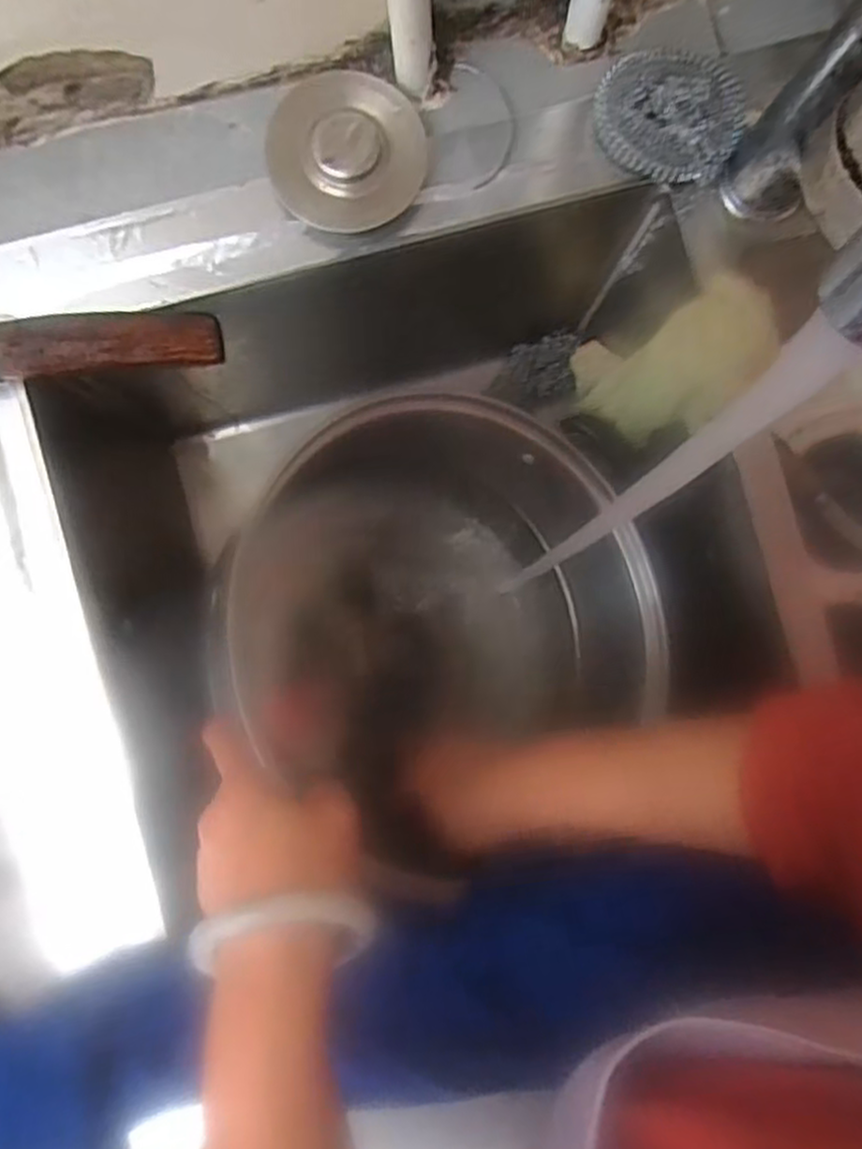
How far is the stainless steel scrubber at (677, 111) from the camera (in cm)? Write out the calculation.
Endpoints: (592, 119), (744, 119)
Actual span ≈ 8.1 cm
Span in the image = 744 - 592 = 152 px
Focal length ≈ 740 px
Depth = focal length * actual span / span in the image = 740 * 8.1 / 152 = 39.4 cm
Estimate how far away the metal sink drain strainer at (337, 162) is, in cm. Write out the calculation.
Endpoints: (346, 70), (346, 235)
Actual span ≈ 8.8 cm
Span in the image = 235 - 70 = 165 px
Depth = focal length * actual span / span in the image = 740 * 8.8 / 165 = 39.5 cm
